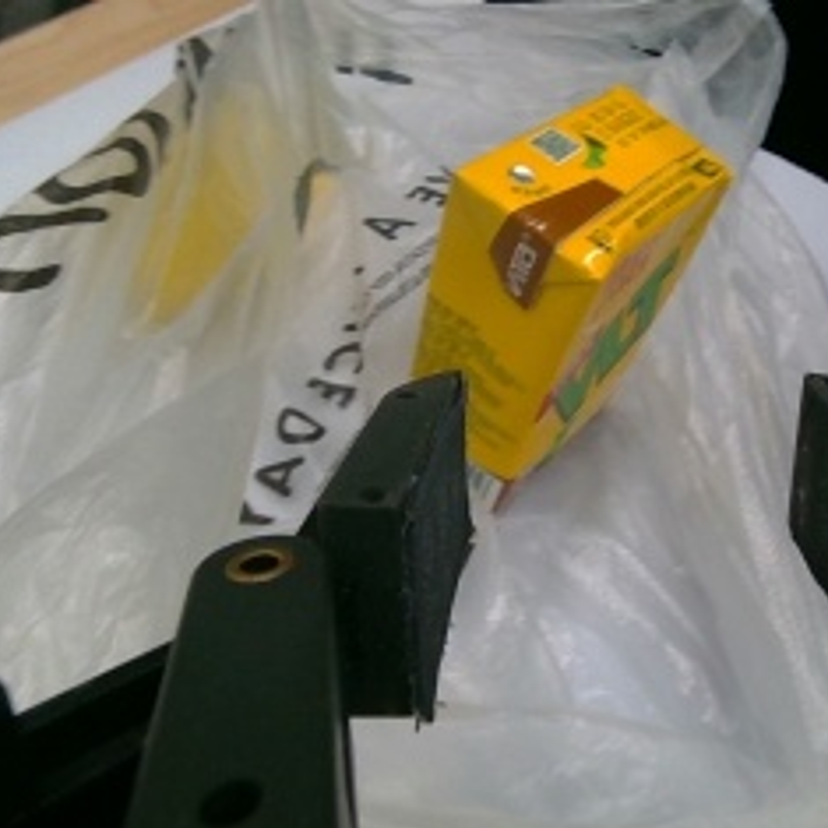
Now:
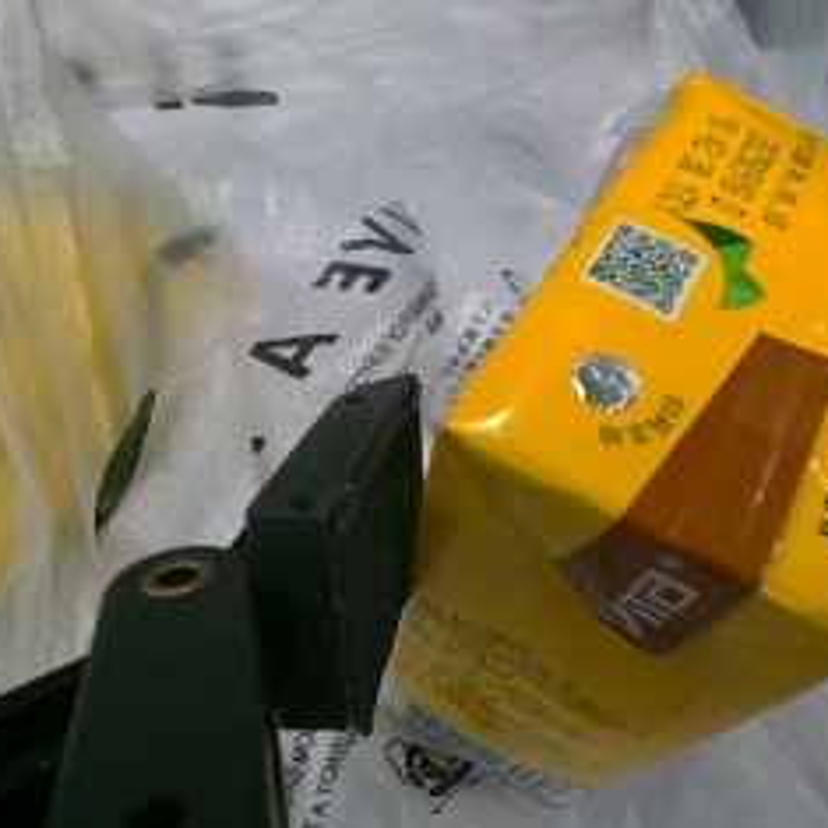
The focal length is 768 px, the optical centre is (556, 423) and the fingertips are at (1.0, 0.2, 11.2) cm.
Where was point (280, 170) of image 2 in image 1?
[395, 128]
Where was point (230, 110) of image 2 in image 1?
[379, 83]
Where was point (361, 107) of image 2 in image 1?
[457, 100]
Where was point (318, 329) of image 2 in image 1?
[405, 218]
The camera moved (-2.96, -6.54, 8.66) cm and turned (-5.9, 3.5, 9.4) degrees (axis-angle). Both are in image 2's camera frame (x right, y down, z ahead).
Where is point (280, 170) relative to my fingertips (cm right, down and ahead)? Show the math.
Match in image 1: (395, 128)
Lens distortion: small
Corrected for the turn = (395, 128) rotated by (5.9, -3.5, -9.4) degrees = (281, 64)
Disparity in y = 64 − 170 = -106 px
Pixels from centre = 64 − 423 = -359 px
Depth = (focal length × move down − pixels from centre × move ahead) ÷ disparity = (768 × (-6.54) − (-359) × 8.66) ÷ (-106) = (-5022.72 − (-3108.94)) ÷ (-106) = -1913.78 ÷ (-106) = 18.1 cm
Right of the camera = (x − centre x) × depth ÷ focal length = (280 − 556) × 18.1 ÷ 768 = -6.5 cm
Down from the camera = (y − centre y) × depth ÷ focal length = (170 − 423) × 18.1 ÷ 768 = -6.0 cm
From the fingertips = (right, down, depth) − fingertips = (-6.5, -6.0, 18.1) − (1.0, 0.2, 11.2) = (-7.5, -6.2, 6.9) cm
Would the fingertips close on that exact spot? no
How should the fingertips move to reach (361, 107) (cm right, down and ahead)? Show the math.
Match in image 1: (457, 100)
Lens distortion: small
Corrected for the turn = (457, 100) rotated by (5.9, -3.5, -9.4) degrees = (341, 24)
Disparity in y = 24 − 107 = -83 px
Pixels from centre = 24 − 423 = -399 px
Depth = (focal length × move down − pixels from centre × move ahead) ÷ disparity = (768 × (-6.54) − (-399) × 8.66) ÷ (-83) = (-5022.72 − (-3455.34)) ÷ (-83) = -1567.38 ÷ (-83) = 18.9 cm
Right of the camera = (x − centre x) × depth ÷ focal length = (361 − 556) × 18.9 ÷ 768 = -4.8 cm
Down from the camera = (y − centre y) × depth ÷ focal length = (107 − 423) × 18.9 ÷ 768 = -7.8 cm
From the fingertips = (right, down, depth) − fingertips = (-4.8, -7.8, 18.9) − (1.0, 0.2, 11.2) = (-5.8, -8.0, 7.7) cm
Would the fingertips close on that exact spot? no
